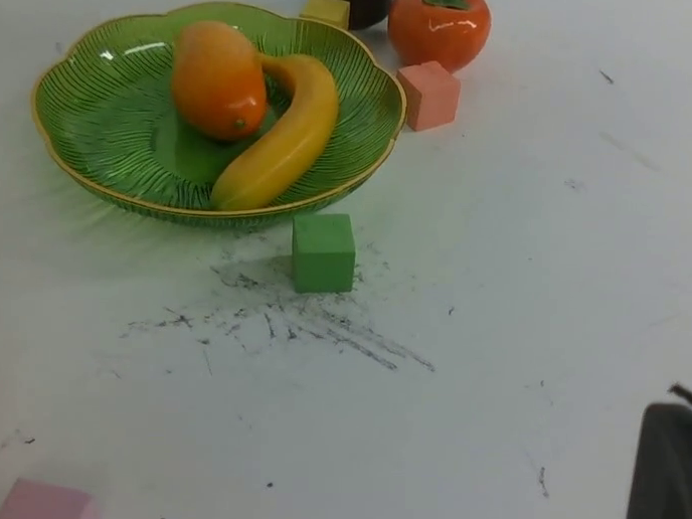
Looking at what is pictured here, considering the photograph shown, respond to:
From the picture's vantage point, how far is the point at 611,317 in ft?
1.831

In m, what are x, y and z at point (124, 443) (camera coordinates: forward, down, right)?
(0.466, 0.093, -0.113)

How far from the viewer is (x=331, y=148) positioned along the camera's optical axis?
0.638 meters

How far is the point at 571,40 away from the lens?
78.0 centimetres

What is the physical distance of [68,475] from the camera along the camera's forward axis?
44.7 centimetres

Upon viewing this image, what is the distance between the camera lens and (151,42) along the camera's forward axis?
0.673 m

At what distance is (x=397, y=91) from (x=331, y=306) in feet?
0.581

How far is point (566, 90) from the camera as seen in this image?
727mm

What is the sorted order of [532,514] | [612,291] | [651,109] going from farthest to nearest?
1. [651,109]
2. [612,291]
3. [532,514]

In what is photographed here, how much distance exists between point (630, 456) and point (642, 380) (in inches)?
2.04

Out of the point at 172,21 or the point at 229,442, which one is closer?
the point at 229,442

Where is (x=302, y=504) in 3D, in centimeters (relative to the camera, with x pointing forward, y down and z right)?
(45.2, 12.1, -2.2)

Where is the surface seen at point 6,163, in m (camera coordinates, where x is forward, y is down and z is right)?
(0.623, -0.066, -0.232)

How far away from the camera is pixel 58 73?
641 mm

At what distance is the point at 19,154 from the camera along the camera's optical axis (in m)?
0.631

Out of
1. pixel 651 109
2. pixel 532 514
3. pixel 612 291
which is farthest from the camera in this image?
pixel 651 109

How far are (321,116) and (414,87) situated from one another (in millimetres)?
94

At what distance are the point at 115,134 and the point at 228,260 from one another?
0.145 meters

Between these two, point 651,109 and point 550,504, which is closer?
point 550,504

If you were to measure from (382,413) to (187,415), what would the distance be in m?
0.106

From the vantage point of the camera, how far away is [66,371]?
0.496 meters

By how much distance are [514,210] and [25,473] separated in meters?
0.352

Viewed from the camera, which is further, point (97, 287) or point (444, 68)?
point (444, 68)
